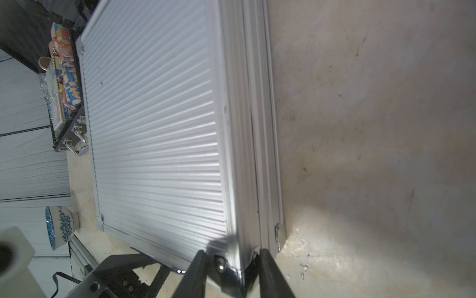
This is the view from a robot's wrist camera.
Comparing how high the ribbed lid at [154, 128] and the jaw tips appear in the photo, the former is higher.
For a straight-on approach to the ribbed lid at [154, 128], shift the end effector 0.057 m left and 0.051 m up.
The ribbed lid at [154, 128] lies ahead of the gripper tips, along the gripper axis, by 0.048 m.
